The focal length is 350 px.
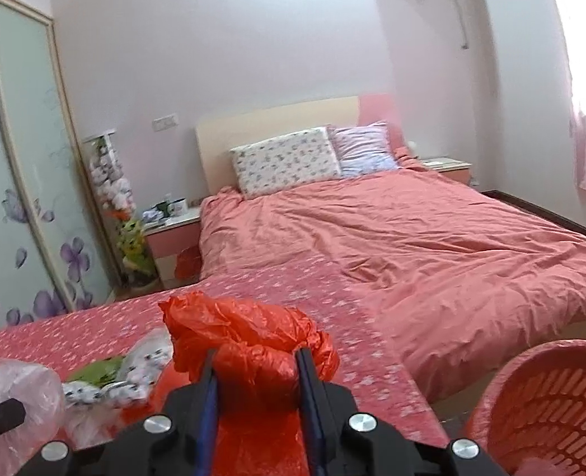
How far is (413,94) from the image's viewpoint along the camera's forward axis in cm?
253.2

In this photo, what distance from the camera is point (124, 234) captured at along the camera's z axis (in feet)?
7.219

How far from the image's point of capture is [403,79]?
2.480m

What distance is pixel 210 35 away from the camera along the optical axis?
83.29 inches

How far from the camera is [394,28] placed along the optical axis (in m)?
2.335

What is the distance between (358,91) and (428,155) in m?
0.803

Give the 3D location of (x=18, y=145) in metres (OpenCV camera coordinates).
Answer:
(-1.425, -0.547, 1.351)

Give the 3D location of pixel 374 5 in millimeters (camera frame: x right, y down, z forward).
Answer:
(684, -1866, 2249)

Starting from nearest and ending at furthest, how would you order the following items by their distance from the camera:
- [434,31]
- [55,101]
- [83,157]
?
[55,101], [83,157], [434,31]

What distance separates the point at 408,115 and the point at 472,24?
124.8cm

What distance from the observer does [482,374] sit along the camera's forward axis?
0.651 meters

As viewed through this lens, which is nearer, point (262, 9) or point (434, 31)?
point (262, 9)

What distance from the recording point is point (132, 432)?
0.064m

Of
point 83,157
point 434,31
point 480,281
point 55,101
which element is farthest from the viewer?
point 434,31

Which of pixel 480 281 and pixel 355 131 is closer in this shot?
pixel 480 281

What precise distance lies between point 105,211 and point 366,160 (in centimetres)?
183.6

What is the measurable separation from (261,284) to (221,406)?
433 mm

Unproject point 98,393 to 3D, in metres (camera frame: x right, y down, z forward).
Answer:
(-0.191, 0.150, 0.274)

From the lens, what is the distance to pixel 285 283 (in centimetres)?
52.5

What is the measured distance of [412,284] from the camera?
919 mm

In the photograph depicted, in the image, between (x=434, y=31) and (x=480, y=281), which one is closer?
(x=480, y=281)

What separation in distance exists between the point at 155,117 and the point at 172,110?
0.429 feet

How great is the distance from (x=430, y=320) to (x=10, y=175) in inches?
74.90
